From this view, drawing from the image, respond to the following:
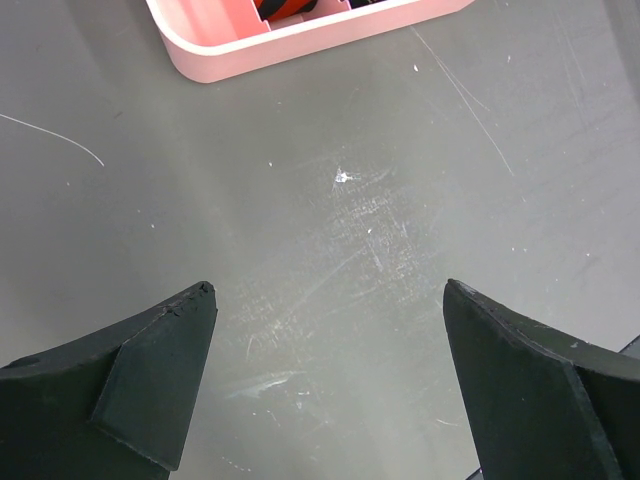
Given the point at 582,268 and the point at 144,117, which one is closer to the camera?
the point at 144,117

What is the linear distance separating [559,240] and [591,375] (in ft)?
1.412

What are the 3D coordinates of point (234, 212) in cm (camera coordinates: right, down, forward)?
(-7.4, -2.3, 32.0)

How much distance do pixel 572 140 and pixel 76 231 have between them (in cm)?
49.7

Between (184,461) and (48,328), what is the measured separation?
0.488ft

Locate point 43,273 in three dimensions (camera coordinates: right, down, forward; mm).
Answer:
(-203, 24, 279)

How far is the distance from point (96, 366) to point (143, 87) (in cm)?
27.7

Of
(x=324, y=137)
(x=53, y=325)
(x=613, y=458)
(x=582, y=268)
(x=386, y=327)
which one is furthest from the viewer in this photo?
(x=582, y=268)

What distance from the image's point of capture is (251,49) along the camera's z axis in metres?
0.251

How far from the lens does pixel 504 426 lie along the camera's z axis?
97 millimetres

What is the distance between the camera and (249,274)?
32.6 centimetres

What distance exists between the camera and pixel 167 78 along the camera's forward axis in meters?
0.300

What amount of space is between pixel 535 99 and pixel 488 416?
1.349 feet

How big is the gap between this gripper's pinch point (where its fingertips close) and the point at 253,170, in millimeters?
200

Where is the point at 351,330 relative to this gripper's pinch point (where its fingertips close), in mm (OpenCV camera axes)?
(23, 63, 208)

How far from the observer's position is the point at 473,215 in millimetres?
396

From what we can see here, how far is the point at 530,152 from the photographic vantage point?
1.366 feet

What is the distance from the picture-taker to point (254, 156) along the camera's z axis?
323 mm

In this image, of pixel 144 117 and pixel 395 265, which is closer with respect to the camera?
pixel 144 117

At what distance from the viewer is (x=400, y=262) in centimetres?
37.1

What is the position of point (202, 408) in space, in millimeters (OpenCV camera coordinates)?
(-100, 137, 318)

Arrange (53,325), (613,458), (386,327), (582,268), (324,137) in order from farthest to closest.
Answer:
(582,268) > (386,327) > (324,137) > (53,325) > (613,458)

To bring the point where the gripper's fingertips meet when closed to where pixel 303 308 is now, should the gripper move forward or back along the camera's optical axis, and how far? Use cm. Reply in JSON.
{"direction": "forward", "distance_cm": 19.3}

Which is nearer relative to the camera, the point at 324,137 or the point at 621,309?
the point at 324,137

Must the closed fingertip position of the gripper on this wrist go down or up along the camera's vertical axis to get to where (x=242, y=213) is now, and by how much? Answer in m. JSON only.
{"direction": "up", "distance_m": 0.041}

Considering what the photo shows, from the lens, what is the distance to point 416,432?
0.385 meters

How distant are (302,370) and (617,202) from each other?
42.0 centimetres
